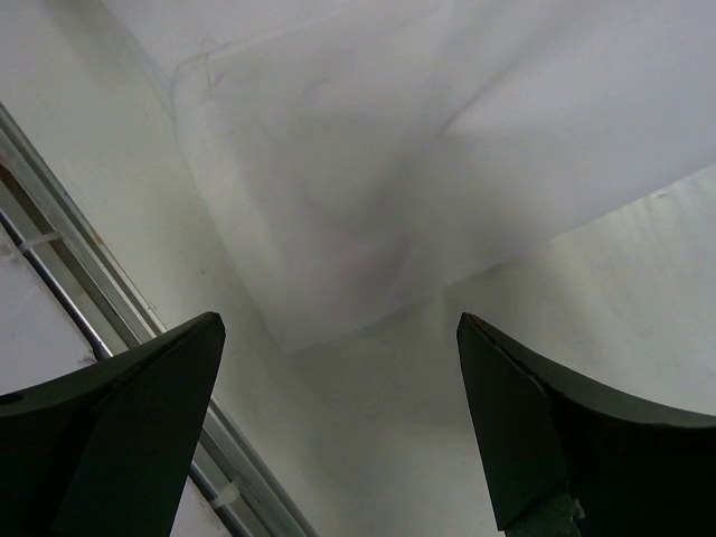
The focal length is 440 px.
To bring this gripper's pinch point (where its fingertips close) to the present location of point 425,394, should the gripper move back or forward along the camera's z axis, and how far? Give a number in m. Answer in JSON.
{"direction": "forward", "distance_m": 0.028}

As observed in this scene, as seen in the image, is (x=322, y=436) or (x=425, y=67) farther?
(x=322, y=436)

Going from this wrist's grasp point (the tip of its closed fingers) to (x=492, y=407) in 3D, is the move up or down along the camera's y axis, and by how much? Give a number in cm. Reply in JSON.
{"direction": "down", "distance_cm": 1.8}

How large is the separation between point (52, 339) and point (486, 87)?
0.753 ft

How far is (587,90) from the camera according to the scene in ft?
0.44

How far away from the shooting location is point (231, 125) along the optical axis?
0.17 m

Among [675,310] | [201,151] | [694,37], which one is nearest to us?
[694,37]

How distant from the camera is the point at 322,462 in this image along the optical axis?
0.662 ft

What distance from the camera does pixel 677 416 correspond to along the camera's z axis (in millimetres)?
66

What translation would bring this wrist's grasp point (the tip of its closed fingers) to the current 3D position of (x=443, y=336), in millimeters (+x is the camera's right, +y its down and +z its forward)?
(39, 7, 19)

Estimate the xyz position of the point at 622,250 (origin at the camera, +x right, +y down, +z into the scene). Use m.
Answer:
(0.087, -0.008, 0.143)

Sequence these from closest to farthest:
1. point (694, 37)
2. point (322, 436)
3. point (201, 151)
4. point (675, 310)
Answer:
point (694, 37)
point (675, 310)
point (201, 151)
point (322, 436)

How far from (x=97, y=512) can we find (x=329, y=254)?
112 mm

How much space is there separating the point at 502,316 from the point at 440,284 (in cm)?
2.5

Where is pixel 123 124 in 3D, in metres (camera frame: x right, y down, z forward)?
(-0.097, -0.062, 0.179)

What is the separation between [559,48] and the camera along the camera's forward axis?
5.20 inches

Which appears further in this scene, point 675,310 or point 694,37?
point 675,310

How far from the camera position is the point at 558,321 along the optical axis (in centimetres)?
15.5

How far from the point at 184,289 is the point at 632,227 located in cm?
17.6

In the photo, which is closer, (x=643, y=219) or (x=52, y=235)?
(x=643, y=219)

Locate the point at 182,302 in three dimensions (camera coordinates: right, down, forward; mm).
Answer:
(-79, 12, 197)

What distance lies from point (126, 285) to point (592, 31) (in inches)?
8.15

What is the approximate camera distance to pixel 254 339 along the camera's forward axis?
0.630ft

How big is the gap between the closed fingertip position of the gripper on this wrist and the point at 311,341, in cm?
4.0

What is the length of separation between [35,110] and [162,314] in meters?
0.10

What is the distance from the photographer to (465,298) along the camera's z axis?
16.2 centimetres

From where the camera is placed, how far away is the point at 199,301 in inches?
7.64
